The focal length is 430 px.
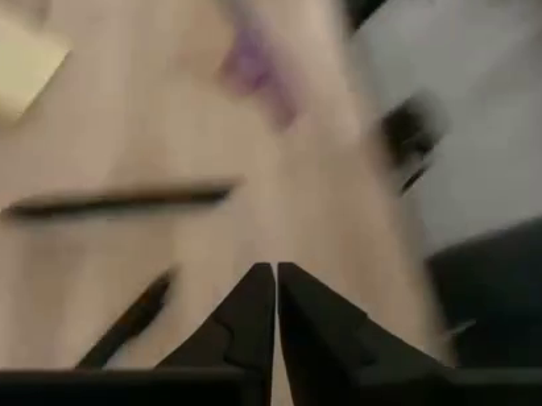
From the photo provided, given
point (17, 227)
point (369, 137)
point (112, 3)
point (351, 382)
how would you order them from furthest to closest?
point (369, 137)
point (112, 3)
point (17, 227)
point (351, 382)

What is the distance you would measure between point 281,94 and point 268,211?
0.14m

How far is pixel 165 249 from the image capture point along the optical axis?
9.27 inches

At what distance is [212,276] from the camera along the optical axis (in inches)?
9.71

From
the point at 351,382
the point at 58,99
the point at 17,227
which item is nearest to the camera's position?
the point at 351,382

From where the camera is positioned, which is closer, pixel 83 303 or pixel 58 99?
pixel 83 303

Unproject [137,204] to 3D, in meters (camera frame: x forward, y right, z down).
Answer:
(0.238, -0.076, 0.001)

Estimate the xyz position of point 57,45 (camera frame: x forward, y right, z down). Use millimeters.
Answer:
(258, -134, -99)

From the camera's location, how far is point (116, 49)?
0.29m

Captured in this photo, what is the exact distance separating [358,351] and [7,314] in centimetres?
16.6

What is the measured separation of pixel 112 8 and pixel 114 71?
2.60 inches

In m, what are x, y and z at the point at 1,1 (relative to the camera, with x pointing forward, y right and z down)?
(0.249, -0.166, -0.124)

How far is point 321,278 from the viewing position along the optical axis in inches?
11.89

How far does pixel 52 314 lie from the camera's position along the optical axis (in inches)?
7.16

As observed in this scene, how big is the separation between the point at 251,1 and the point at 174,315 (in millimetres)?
346

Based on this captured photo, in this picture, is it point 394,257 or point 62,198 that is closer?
point 62,198

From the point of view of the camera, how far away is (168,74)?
12.19 inches

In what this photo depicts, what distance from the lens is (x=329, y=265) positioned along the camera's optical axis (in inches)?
12.34

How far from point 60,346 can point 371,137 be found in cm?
36.5

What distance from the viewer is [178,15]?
35.4 cm

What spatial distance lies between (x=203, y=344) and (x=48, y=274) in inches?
6.18

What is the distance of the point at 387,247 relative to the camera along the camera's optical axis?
0.37 meters

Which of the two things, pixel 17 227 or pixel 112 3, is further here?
pixel 112 3
